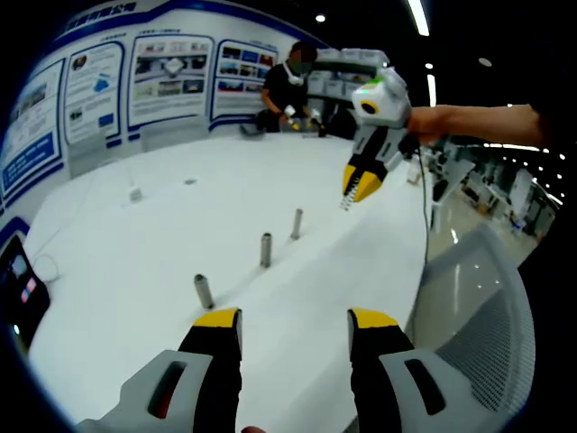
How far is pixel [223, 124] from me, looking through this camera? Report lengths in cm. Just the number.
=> 211
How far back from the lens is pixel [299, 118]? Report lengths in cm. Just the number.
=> 147
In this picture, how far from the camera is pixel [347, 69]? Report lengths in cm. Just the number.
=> 198
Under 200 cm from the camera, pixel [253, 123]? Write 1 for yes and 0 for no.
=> 0
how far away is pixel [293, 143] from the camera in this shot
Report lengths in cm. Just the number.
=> 109
